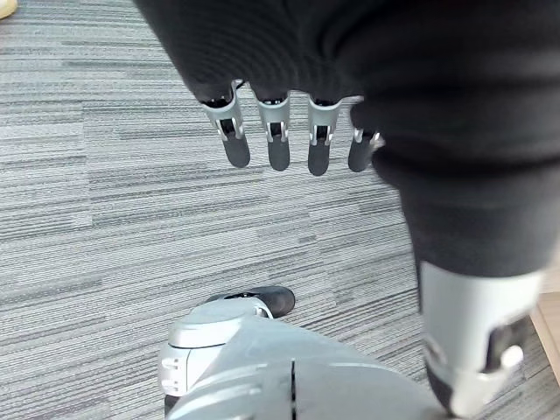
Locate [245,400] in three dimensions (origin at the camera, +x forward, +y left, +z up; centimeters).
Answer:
(11.2, 1.7, -7.1)

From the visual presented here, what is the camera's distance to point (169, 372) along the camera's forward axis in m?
0.236

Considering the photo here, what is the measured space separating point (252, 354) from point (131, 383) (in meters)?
0.435

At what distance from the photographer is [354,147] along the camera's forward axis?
165mm

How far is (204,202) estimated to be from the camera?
0.577 m

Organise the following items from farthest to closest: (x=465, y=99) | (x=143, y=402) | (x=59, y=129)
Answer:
(x=59, y=129) > (x=143, y=402) > (x=465, y=99)

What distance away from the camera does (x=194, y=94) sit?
108 millimetres

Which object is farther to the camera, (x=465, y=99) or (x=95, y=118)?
(x=95, y=118)

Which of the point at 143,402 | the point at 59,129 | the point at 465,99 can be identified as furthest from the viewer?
the point at 59,129

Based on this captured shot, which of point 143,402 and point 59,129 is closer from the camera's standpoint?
point 143,402

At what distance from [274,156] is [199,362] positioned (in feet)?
0.581

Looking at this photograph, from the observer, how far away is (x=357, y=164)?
17.7 centimetres

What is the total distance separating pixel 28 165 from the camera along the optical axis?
513 mm

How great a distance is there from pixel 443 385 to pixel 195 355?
202 millimetres

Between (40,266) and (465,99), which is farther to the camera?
(40,266)

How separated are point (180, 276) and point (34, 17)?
680 mm

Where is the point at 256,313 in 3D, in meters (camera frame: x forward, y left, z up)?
(0.270, 0.029, -0.086)

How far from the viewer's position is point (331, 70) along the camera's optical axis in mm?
78

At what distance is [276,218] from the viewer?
60.6 cm

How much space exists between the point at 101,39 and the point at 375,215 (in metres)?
0.760

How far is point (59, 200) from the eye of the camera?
509 mm

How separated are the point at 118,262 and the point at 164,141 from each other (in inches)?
10.66

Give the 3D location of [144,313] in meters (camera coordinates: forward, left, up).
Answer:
(0.491, 0.252, -0.156)
